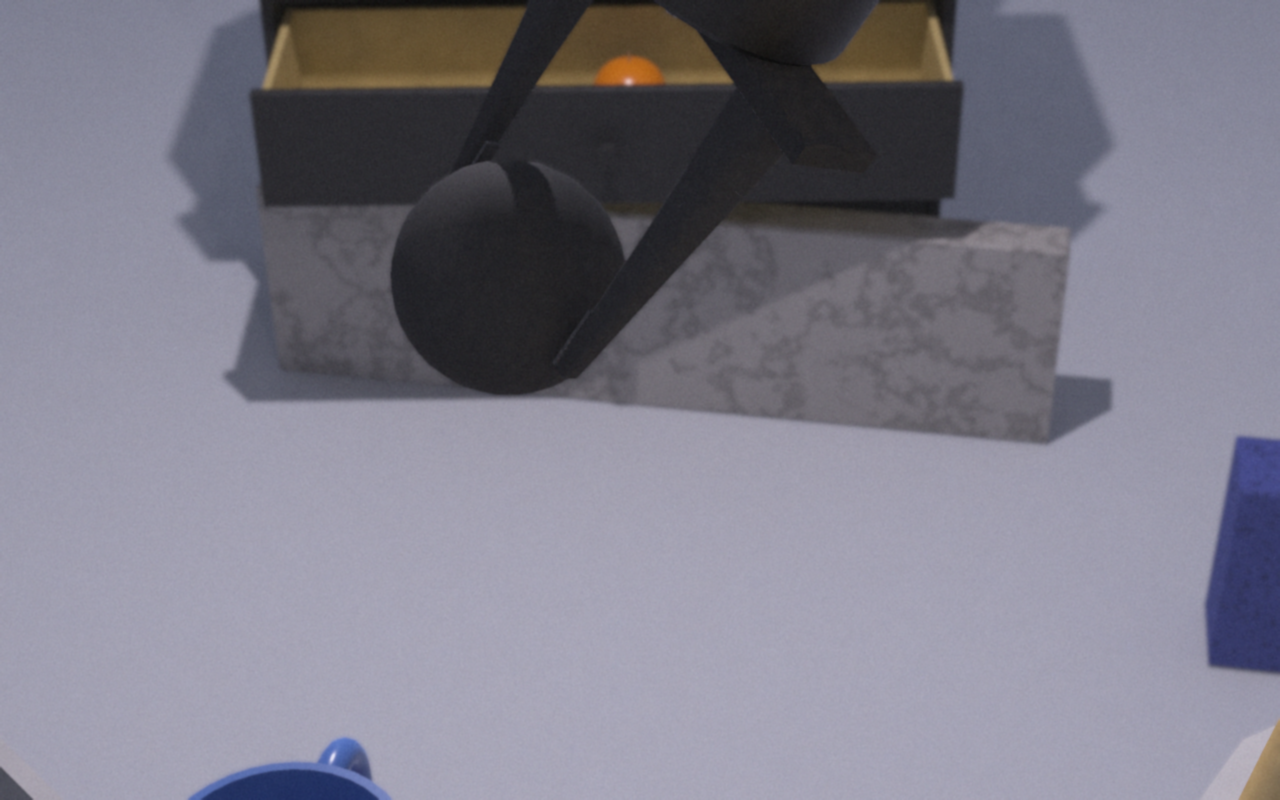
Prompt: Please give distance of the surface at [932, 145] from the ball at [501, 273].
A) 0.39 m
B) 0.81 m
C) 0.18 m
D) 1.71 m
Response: D)

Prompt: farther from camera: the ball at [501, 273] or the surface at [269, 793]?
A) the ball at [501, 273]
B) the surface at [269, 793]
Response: B)

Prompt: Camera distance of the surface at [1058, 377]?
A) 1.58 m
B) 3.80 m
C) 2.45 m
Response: C)

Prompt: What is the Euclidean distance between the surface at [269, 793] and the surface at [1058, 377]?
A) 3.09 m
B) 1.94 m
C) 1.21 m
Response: B)

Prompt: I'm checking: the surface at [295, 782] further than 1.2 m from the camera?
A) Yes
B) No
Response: B)

